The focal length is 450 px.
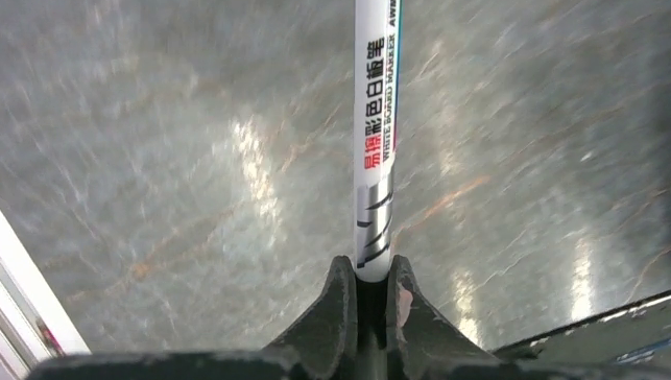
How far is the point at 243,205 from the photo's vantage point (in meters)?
0.290

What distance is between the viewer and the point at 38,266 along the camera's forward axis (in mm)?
285

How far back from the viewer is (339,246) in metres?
0.313

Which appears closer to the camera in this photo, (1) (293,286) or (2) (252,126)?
(2) (252,126)

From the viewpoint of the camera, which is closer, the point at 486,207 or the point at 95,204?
the point at 95,204

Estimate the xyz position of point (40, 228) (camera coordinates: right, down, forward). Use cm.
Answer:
(-17.0, 2.2, 27.6)

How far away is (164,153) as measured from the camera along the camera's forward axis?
10.67 inches

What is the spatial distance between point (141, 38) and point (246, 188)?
0.098 m

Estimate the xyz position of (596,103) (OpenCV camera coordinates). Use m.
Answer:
(0.183, -0.061, 0.302)

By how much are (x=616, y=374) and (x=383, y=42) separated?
0.263 feet

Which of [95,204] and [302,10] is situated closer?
[302,10]

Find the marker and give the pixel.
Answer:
[379,115]

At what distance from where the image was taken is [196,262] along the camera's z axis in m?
0.301

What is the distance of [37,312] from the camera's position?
305mm

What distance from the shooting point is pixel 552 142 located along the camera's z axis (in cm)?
30.8

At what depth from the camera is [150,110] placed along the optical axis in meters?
0.261

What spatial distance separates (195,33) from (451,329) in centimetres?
22.0

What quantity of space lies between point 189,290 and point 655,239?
376 millimetres
